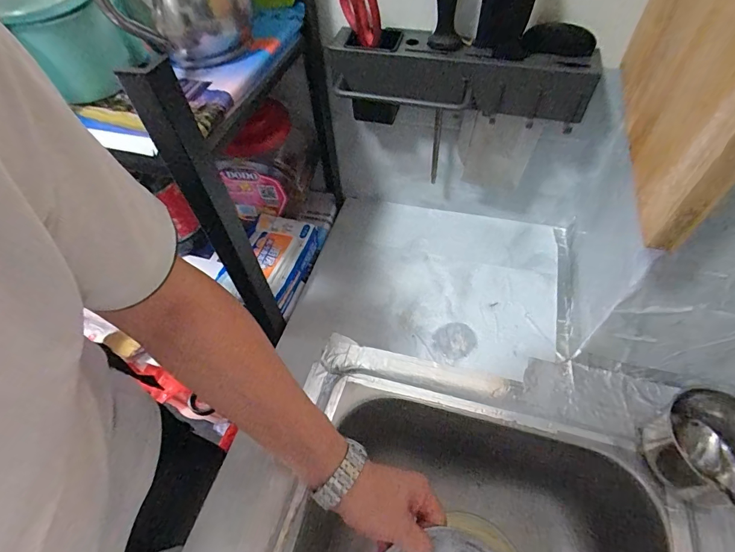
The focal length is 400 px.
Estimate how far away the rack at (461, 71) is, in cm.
46.3
